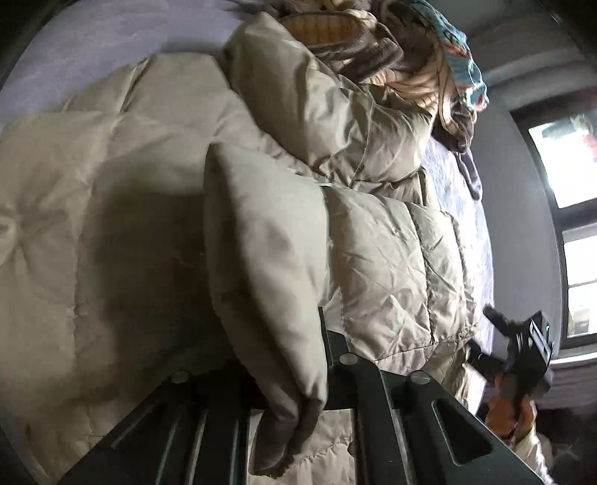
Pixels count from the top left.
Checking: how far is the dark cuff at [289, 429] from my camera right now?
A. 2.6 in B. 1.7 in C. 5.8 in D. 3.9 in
A. 2.6 in
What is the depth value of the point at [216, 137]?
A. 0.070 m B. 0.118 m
B. 0.118 m
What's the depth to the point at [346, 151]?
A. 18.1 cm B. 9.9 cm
A. 18.1 cm
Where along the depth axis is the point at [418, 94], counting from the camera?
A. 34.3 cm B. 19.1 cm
A. 34.3 cm
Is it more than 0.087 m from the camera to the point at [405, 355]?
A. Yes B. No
A. Yes
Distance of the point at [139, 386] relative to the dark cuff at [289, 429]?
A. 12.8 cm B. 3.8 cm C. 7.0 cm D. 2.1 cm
C. 7.0 cm
